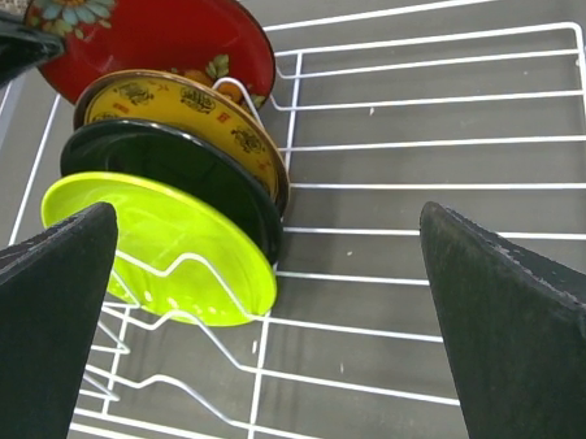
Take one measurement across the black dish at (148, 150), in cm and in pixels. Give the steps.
Actual span ≈ 12.9 cm
Edge pixels: (74, 133), (280, 219)
Span in the image = √((280 − 74)² + (219 − 133)²) = 223 px
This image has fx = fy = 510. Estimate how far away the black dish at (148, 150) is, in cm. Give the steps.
Depth = focal length × actual span / span in the image = 510 × 12.9 / 223 = 29.5 cm
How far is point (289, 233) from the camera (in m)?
0.362
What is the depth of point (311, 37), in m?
0.427
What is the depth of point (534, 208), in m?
0.307
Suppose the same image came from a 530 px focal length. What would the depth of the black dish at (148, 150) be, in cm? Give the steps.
Depth = focal length × actual span / span in the image = 530 × 12.9 / 223 = 30.7 cm
